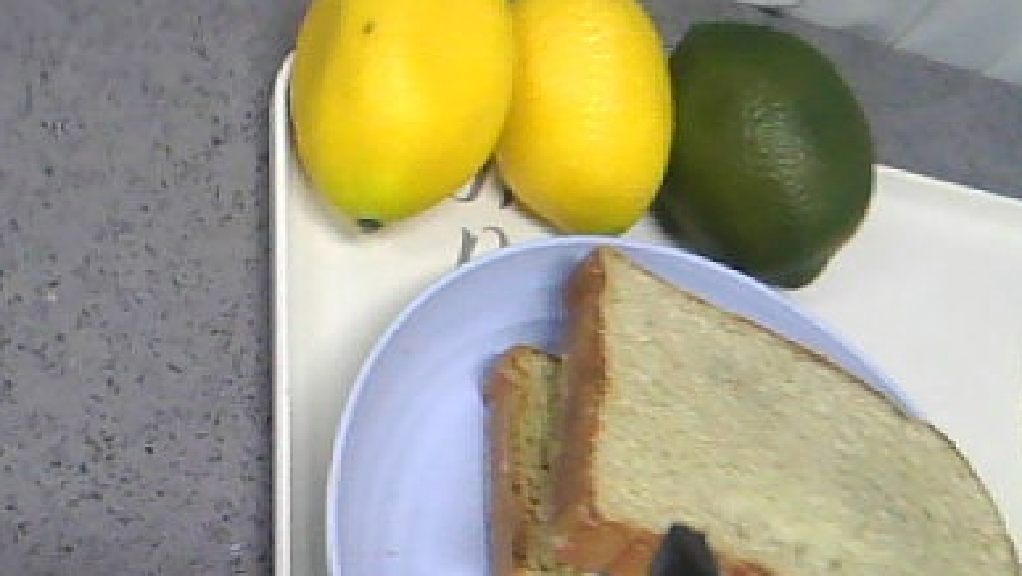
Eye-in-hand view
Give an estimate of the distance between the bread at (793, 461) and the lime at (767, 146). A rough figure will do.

11cm

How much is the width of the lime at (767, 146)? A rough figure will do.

7cm

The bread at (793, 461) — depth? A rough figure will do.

34cm

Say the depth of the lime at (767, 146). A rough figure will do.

40cm

